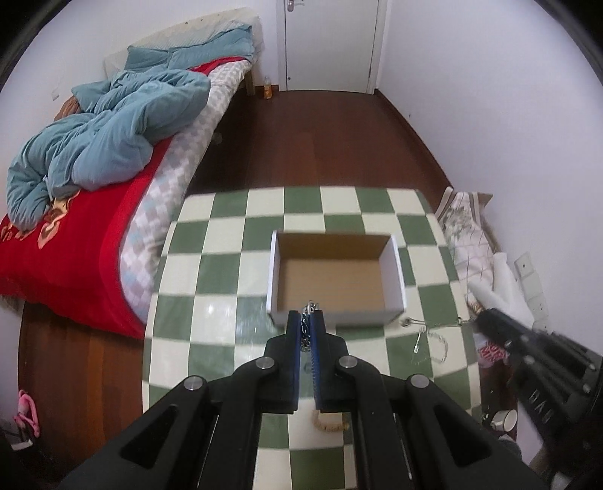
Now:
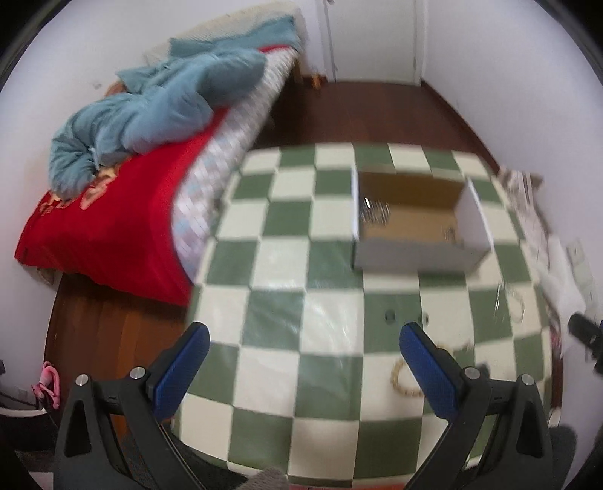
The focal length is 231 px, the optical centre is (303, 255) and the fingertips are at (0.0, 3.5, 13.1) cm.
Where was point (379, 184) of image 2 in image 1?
[300, 245]
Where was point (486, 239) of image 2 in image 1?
[401, 300]
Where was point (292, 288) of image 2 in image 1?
[224, 342]
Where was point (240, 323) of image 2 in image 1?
[184, 371]
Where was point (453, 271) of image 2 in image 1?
[371, 324]
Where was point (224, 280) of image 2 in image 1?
[168, 334]
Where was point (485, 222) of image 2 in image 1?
[402, 282]
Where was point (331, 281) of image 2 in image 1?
[255, 337]
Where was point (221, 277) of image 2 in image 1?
[165, 331]
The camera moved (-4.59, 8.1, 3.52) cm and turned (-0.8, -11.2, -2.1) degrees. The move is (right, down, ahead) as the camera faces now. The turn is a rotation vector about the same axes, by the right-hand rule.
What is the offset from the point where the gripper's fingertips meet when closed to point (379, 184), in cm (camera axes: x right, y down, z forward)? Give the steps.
In image 1: (300, 245)
Lens distortion: too large to triangulate
Depth ≈ 31.4 cm
Right of the camera ≈ 11.1 cm
Down from the camera ≈ -10.4 cm
Offset = (right, down, depth) - fingertips = (11.1, -10.4, 31.4) - (0.0, 3.5, 13.1) = (11.1, -13.9, 18.3) cm
Between the fingers? no
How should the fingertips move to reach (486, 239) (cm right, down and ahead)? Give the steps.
In image 1: (401, 300)
Lens distortion: too large to triangulate
Depth ≈ 22.3 cm
Right of the camera ≈ 22.9 cm
Down from the camera ≈ -2.0 cm
Offset = (right, down, depth) - fingertips = (22.9, -2.0, 22.3) - (0.0, 3.5, 13.1) = (22.9, -5.5, 9.2) cm
Between the fingers? no
